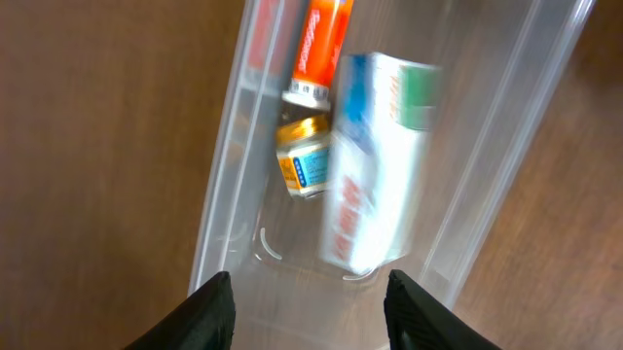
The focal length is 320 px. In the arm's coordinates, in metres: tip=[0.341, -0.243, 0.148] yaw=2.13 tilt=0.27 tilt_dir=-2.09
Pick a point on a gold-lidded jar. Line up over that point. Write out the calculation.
Gold-lidded jar: pixel (304, 137)
Where the gripper would land: (336, 187)
Error right in the image ≈ -0.020 m
Error up in the image ≈ 0.034 m
Image right, in the arm's axes = (cos(yaw), sin(yaw)) = (cos(2.13), sin(2.13)) = (-0.531, 0.848)
Image up, in the arm's axes = (-sin(yaw), cos(yaw)) = (-0.848, -0.531)
Move = error right × image right + error up × image up = -0.020 × (-0.531, 0.848) + 0.034 × (-0.848, -0.531) = (-0.018, -0.035) m
New position = tip + move = (0.341, -0.243) + (-0.018, -0.035) = (0.323, -0.278) m
Distance to move = √((-0.018)² + (-0.035)²) = 0.039 m
Already lined up (within 0.02 m)? 0.039 ≥ 0.02, so no
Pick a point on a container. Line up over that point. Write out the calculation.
Container: pixel (498, 43)
Where the gripper would land: (336, 187)
Error right in the image ≈ 0.110 m
Error up in the image ≈ 0.099 m
Image right, in the arm's axes = (cos(yaw), sin(yaw)) = (cos(2.13), sin(2.13)) = (-0.531, 0.848)
Image up, in the arm's axes = (-sin(yaw), cos(yaw)) = (-0.848, -0.531)
Move = error right × image right + error up × image up = 0.110 × (-0.531, 0.848) + 0.099 × (-0.848, -0.531) = (-0.142, 0.041) m
New position = tip + move = (0.341, -0.243) + (-0.142, 0.041) = (0.199, -0.202) m
Distance to move = √((-0.142)² + 0.041²) = 0.148 m
Already lined up (within 0.02 m)? 0.148 ≥ 0.02, so no
